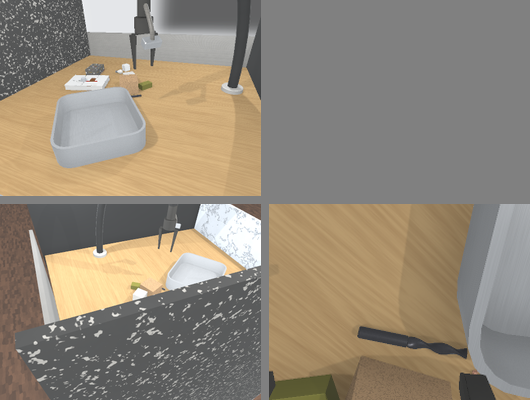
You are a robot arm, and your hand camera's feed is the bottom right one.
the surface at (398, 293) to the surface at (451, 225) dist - 7.0 cm
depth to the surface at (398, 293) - 30.3 cm
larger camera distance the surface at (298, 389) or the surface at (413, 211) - the surface at (298, 389)
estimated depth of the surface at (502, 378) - 24.9 cm
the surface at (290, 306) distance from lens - 31.2 cm
